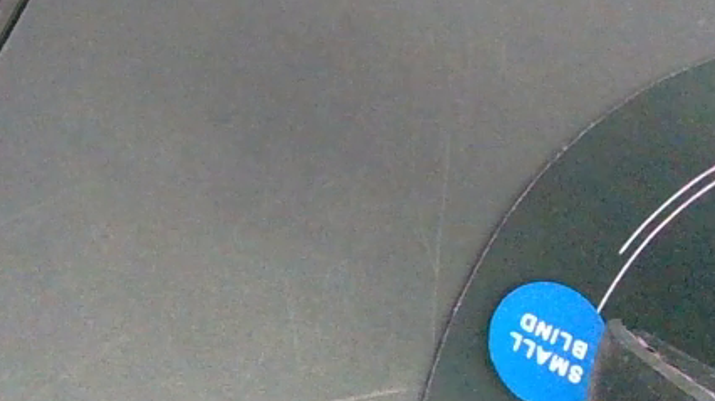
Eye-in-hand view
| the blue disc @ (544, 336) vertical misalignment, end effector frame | 11.2 centimeters down |
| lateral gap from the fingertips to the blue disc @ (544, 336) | 9.9 centimeters to the right |
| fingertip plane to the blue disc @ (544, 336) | 12.9 centimeters |
